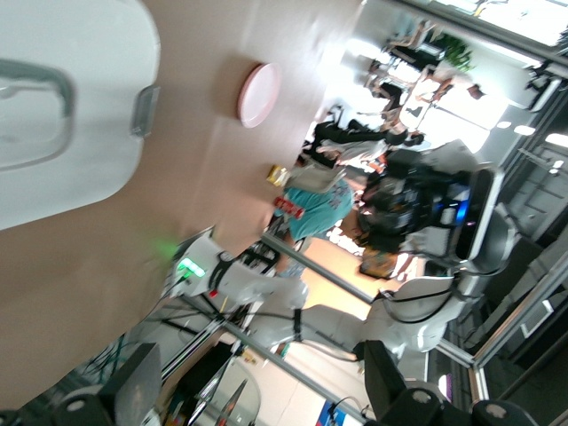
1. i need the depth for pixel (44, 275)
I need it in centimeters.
approx. 61.7 cm
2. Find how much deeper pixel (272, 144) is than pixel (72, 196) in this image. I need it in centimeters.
approx. 87.2 cm
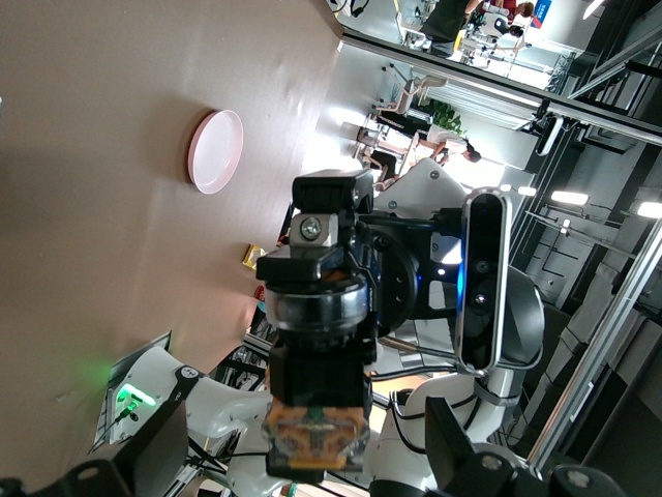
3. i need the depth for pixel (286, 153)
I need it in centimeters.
approx. 127.3 cm
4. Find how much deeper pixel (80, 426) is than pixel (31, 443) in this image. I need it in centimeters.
approx. 10.8 cm
